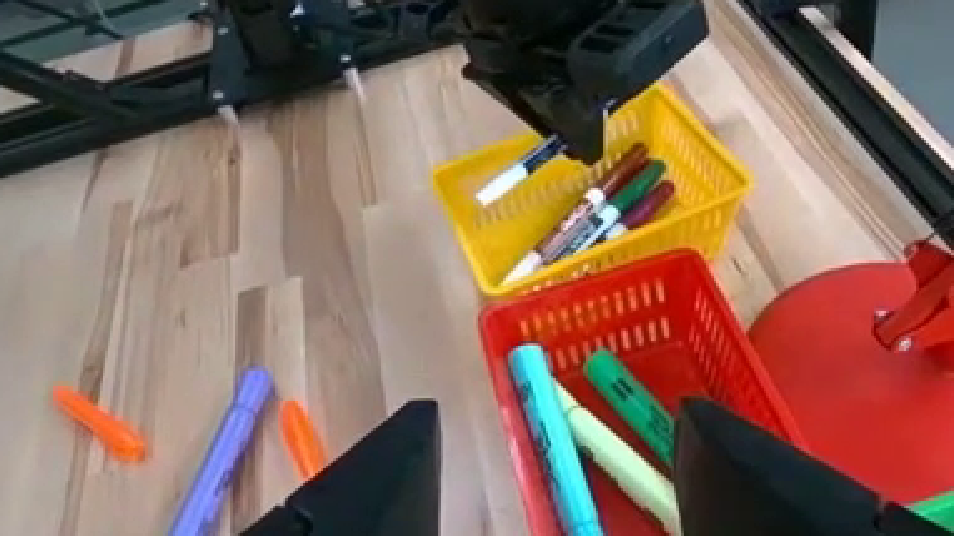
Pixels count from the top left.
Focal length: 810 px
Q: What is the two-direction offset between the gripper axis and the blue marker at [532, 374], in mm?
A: 9 to the right, 121 down
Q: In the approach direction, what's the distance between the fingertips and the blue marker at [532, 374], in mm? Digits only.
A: 257
